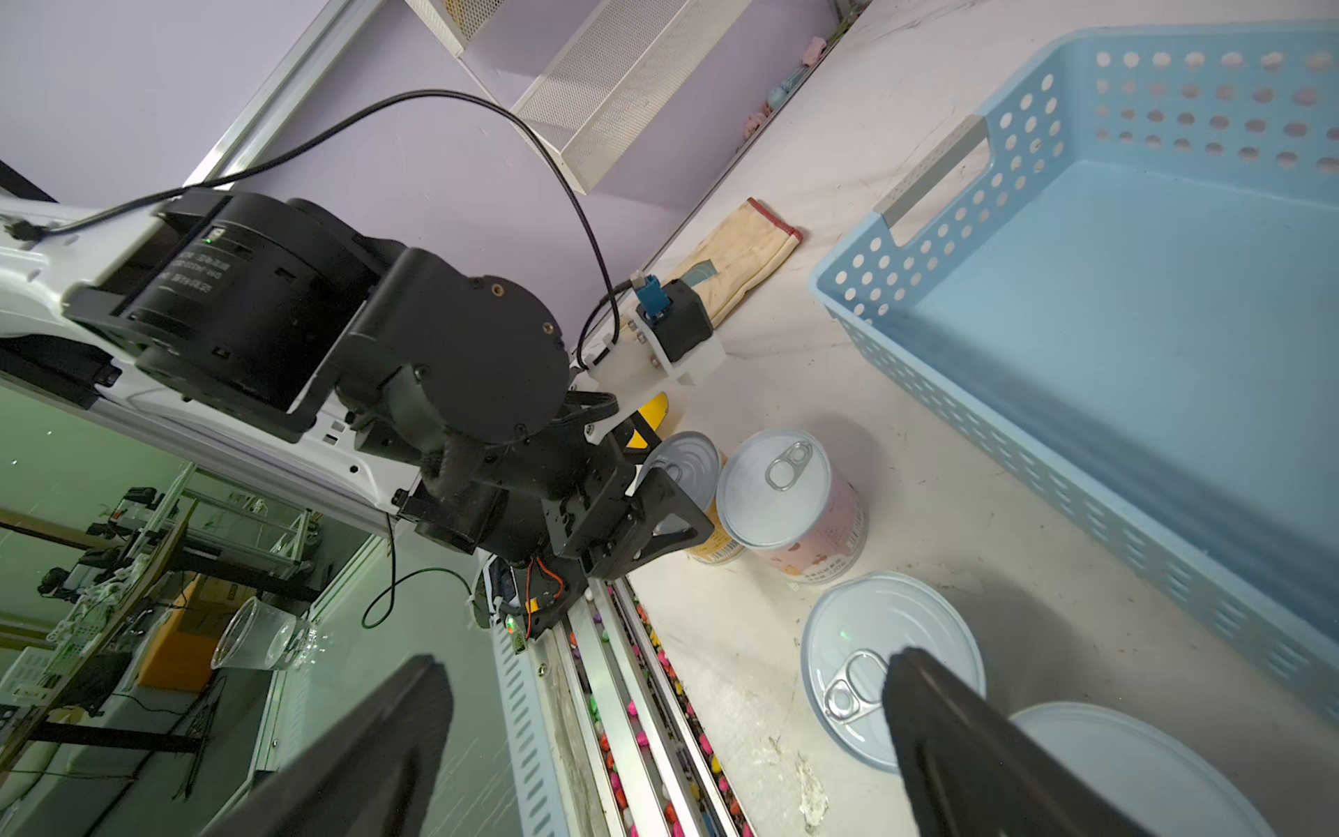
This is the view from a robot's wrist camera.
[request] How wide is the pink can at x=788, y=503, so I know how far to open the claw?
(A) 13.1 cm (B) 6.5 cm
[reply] B
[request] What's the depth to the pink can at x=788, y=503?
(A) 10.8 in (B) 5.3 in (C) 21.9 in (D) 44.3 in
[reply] A
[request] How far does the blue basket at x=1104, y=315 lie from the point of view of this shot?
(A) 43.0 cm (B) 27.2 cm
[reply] B
